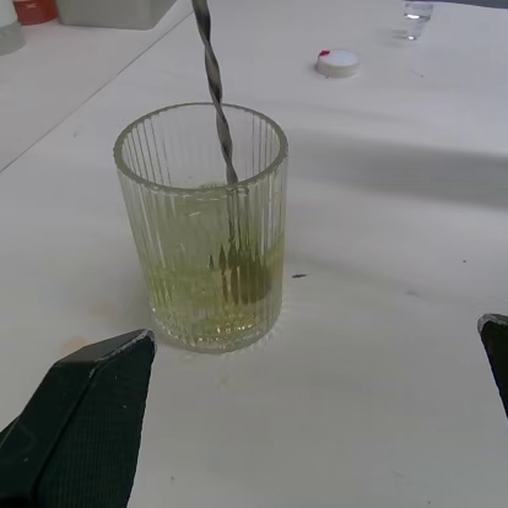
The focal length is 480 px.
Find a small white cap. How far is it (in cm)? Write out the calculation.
Location: (338, 60)
Edges: (315, 64), (358, 64)
Span in the image = 358 - 315 = 43 px
Actual span ≈ 4.0 cm
Distance = focal length · actual span / span in the image = 480 · 4.0 / 43 = 44.7 cm
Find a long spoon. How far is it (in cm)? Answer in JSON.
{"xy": [221, 123], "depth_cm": 21.2}
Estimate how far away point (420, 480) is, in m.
0.196
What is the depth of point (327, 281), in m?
0.272
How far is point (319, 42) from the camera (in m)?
0.507
